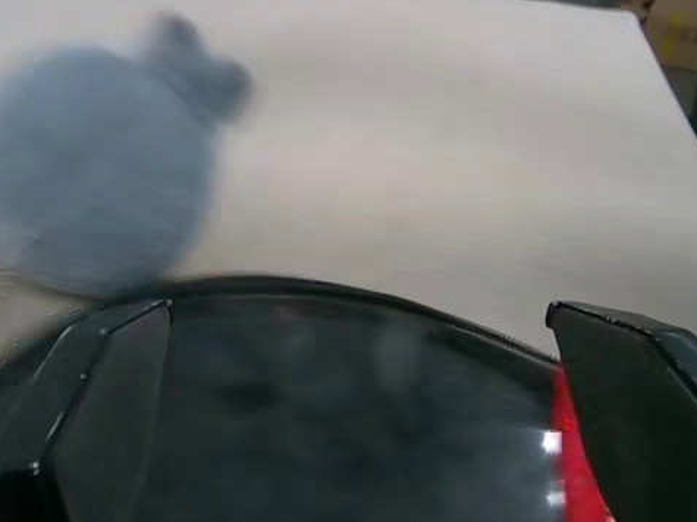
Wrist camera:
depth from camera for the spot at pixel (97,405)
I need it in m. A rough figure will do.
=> 0.07
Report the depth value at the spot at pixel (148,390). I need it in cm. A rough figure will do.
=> 9
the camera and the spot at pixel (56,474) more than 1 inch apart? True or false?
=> true
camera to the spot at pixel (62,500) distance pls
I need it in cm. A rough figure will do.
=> 6
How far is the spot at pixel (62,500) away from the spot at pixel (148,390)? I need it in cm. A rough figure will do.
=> 3
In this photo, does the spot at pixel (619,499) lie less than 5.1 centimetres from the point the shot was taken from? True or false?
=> false
